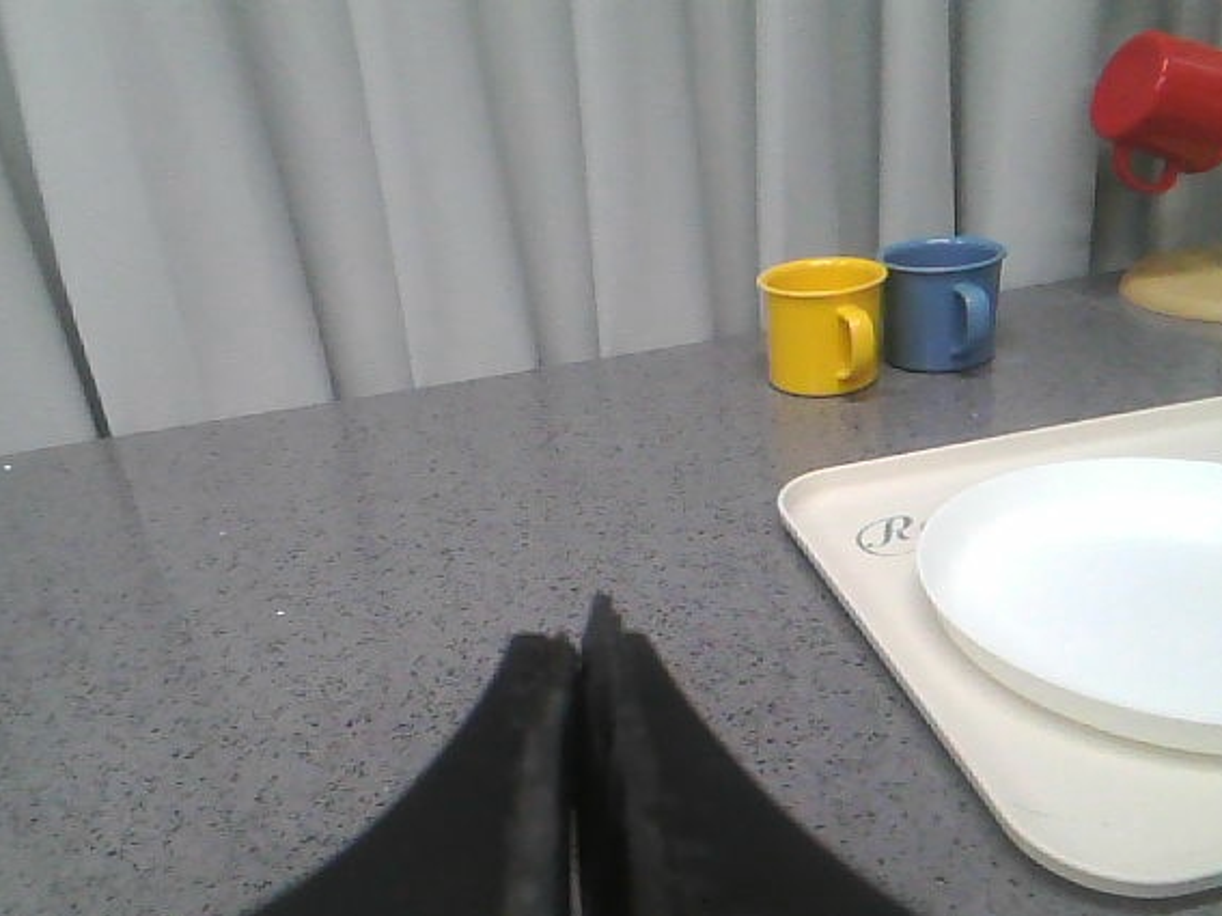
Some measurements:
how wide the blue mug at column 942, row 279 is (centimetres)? 6.4 centimetres
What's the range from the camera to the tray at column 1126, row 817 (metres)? 0.316 metres
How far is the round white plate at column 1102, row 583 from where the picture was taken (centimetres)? 42.1 centimetres
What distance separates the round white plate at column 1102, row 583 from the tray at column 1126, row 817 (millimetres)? 128 millimetres
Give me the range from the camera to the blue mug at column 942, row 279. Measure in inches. 24.7 inches
